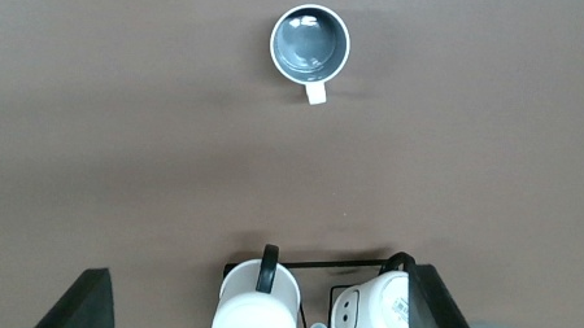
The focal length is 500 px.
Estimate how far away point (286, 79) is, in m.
0.622
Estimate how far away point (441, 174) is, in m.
0.640
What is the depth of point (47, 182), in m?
0.639
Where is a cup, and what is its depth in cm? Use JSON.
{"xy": [309, 38], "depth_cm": 59.7}
